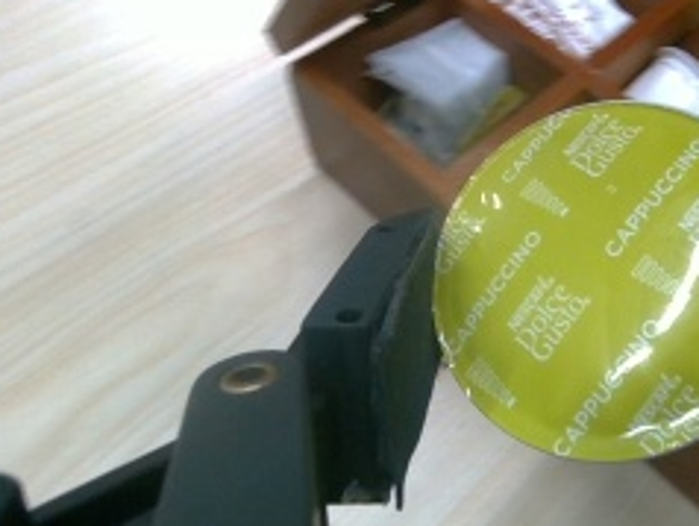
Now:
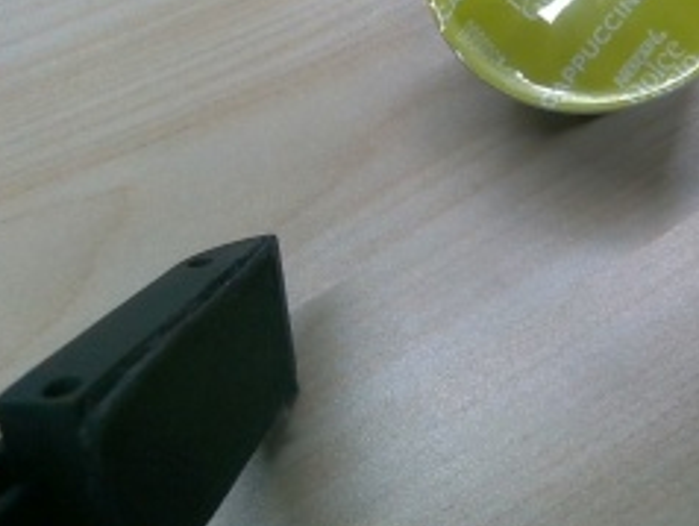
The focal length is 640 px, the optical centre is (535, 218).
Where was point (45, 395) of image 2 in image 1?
on the gripper
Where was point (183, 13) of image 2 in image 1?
out of view
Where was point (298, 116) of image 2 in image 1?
[4, 428]
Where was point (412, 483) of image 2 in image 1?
out of view
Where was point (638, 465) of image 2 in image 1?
out of view
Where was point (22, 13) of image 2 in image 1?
out of view
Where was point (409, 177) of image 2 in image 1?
[91, 455]
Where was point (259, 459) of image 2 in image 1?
out of view
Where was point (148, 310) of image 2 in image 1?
on the gripper
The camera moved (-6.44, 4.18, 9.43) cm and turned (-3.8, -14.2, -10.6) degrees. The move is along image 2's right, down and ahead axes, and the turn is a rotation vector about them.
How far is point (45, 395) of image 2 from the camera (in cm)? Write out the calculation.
Match in image 1: it moves with the camera, so can't triangulate
Depth ≈ 5.4 cm
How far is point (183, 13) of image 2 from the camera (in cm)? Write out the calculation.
Match in image 1: out of view, so can't triangulate
Depth ≈ 13.2 cm
